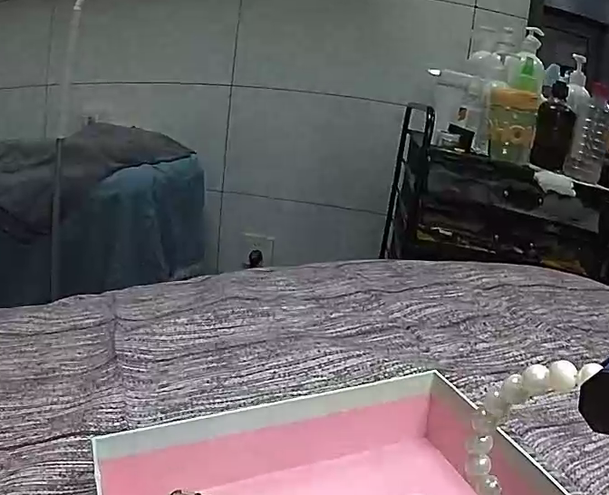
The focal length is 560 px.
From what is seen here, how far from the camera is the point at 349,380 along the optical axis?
39.1 centimetres

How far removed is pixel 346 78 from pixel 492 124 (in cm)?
62.3

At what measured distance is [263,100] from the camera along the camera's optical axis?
1.466m

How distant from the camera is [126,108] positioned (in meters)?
1.528

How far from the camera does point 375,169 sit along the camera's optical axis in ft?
4.812

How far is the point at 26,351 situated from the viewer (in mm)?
420

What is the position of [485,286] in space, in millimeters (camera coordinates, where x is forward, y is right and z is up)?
(574, 192, -37)

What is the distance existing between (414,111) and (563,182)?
442mm

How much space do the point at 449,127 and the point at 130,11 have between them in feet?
3.258

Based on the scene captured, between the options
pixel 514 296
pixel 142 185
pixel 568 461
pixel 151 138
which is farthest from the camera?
pixel 151 138

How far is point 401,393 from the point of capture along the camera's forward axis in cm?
31.0

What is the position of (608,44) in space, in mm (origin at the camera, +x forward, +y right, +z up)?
(3937, 2445, 1820)

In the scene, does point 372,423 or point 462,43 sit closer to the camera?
point 372,423

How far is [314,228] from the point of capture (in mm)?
1536

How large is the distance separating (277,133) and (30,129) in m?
0.791

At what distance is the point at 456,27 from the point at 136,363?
1.249 m

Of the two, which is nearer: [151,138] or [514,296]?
[514,296]

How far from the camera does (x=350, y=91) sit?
56.00 inches

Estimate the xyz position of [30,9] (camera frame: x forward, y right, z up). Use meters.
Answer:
(1.491, -0.833, 0.792)

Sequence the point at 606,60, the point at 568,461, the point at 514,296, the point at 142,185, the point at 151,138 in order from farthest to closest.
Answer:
1. the point at 606,60
2. the point at 151,138
3. the point at 142,185
4. the point at 514,296
5. the point at 568,461

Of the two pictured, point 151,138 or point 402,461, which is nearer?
point 402,461

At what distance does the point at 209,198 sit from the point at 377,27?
0.653 metres

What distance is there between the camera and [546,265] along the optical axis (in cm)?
88.4
